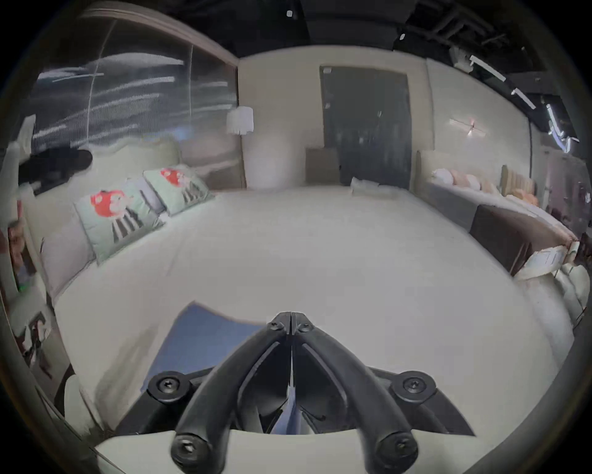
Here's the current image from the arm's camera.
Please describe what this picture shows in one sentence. The picture shows a black gripper above a large, pale bed with a flat blue item near its edge and two green pillows with red designs, in a room with further furnishings in the background.
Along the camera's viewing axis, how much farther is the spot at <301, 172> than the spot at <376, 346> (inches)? ~97.5 inches.
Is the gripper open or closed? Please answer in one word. Closed
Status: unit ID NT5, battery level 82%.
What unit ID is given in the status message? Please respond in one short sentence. The unit ID is NT5.
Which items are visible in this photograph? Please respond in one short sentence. A large bed, two patterned pillows, a folded blue item, a wall lamp, a dark door-like panel and a black gripper are visible.
